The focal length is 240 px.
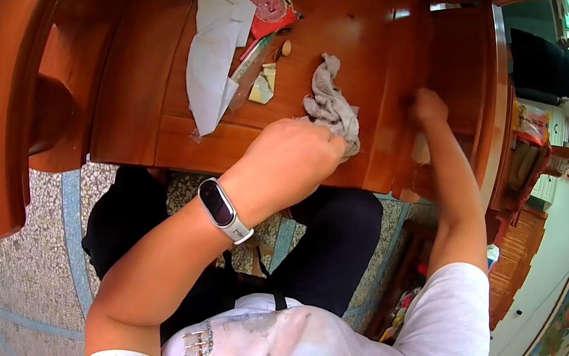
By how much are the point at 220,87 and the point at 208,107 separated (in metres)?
0.030

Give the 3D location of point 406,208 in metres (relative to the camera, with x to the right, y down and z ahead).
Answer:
(0.720, 0.174, 1.283)

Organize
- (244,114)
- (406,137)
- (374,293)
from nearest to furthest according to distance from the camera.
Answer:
(244,114), (406,137), (374,293)

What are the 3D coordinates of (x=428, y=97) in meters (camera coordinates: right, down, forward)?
(0.268, -0.153, 0.374)

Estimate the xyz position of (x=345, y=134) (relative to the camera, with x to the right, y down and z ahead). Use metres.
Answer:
(0.089, -0.064, 0.338)

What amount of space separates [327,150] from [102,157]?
28.2 cm

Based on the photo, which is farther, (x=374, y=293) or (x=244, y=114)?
(x=374, y=293)

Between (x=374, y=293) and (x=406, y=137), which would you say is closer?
(x=406, y=137)

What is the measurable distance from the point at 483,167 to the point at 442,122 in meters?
0.115

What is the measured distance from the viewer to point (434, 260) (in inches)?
9.47

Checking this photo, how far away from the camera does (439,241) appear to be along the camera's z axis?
10.25 inches

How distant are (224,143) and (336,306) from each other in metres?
0.388

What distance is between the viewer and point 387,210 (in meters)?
1.187

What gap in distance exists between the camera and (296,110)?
1.190ft

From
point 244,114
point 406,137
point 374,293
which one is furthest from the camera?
point 374,293

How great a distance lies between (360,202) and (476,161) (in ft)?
0.820

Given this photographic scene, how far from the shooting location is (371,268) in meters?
1.261

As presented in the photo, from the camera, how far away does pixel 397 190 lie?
50.5cm

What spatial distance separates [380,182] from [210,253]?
411mm

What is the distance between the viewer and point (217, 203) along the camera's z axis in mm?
191

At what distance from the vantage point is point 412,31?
444mm

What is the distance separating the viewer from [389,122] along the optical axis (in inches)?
18.57
